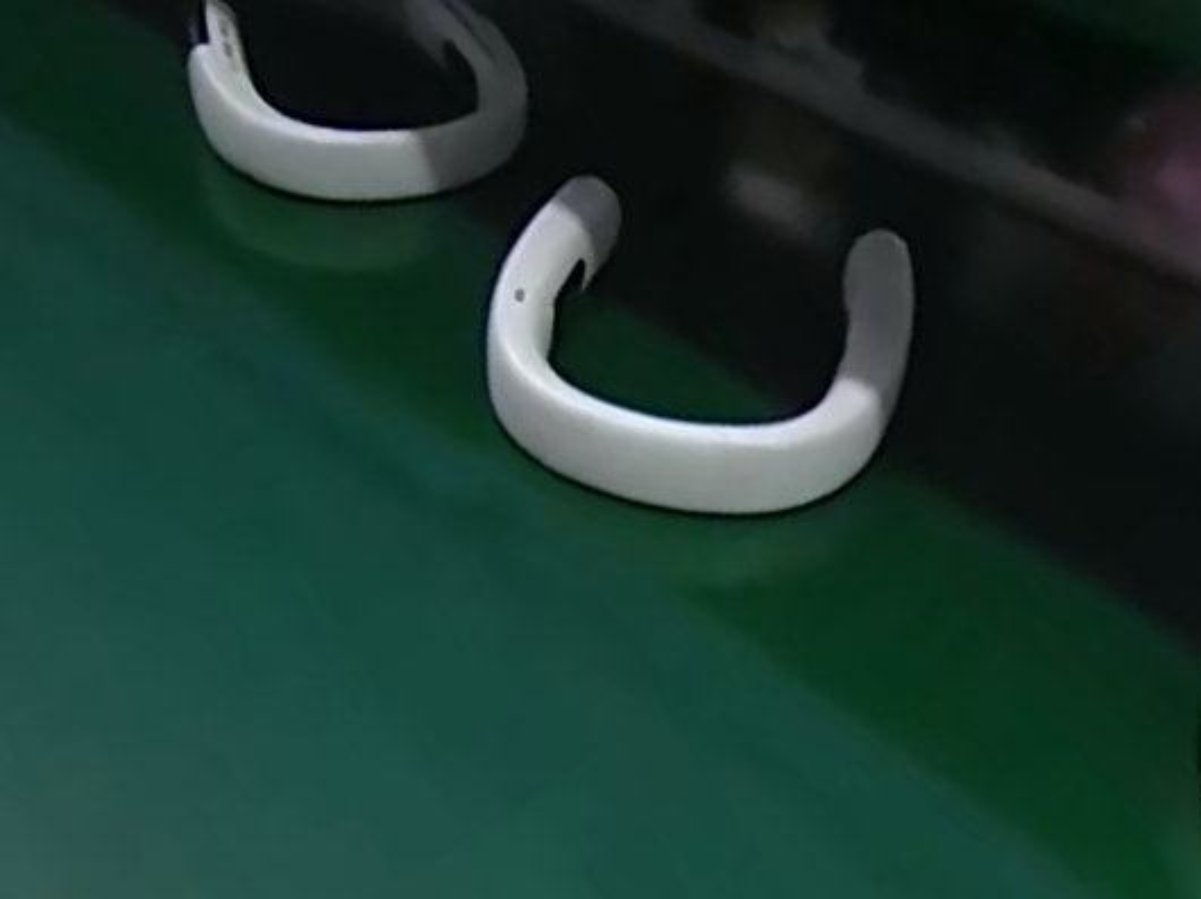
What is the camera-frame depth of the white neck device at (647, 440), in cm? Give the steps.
Opposite edges: (484, 341), (912, 341)
True size across the view ≈ 20.2 cm
Apparent size = 912 - 484 = 428 px
Focal length ≈ 1410 px
Depth = focal length · true size / apparent size = 1410 · 20.2 / 428 = 66.5 cm
